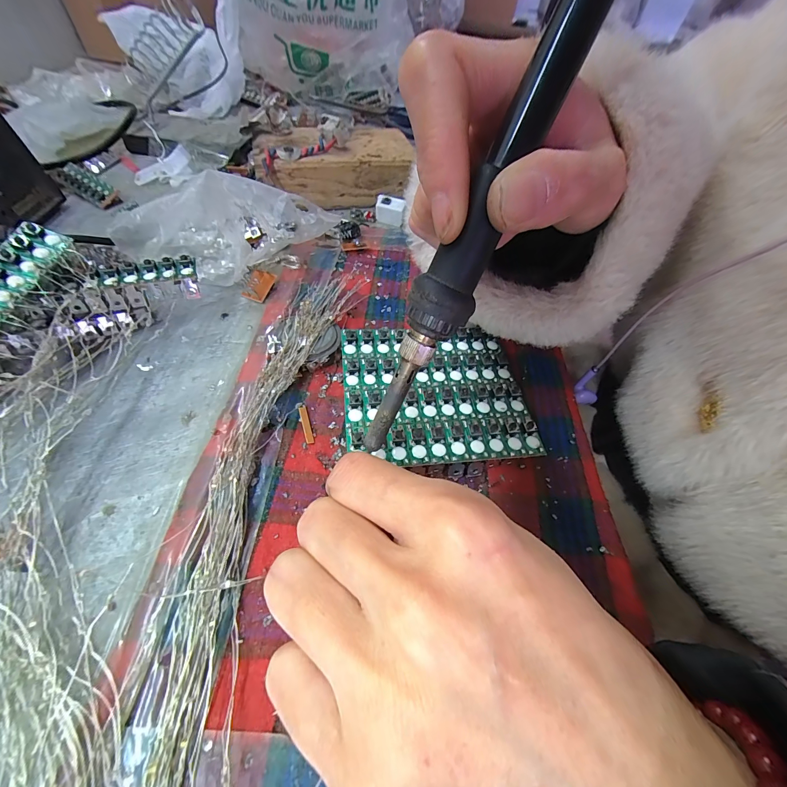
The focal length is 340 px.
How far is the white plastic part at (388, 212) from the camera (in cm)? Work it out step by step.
Opposite edges: (390, 195), (390, 226)
Actual size ≈ 2.7 cm
Size in pixels = 226 − 195 = 31 px
Distance from the camera = focal length × actual size / size in pixels = 340 × 2.7 / 31 = 29.6 cm
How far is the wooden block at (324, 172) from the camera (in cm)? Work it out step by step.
Opposite edges: (254, 170), (411, 166)
Actual size ≈ 14.8 cm
Size in pixels = √((411 − 254)² + (170 − 166)²) = 157 px
Distance from the camera = focal length × actual size / size in pixels = 340 × 14.8 / 157 = 32.1 cm
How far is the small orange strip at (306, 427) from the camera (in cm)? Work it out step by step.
Opposite edges: (301, 405), (311, 444)
Actual size ≈ 2.1 cm
Size in pixels = √((311 − 301)² + (444 − 405)²) = 40 px
Distance from the camera = focal length × actual size / size in pixels = 340 × 2.1 / 40 = 17.9 cm
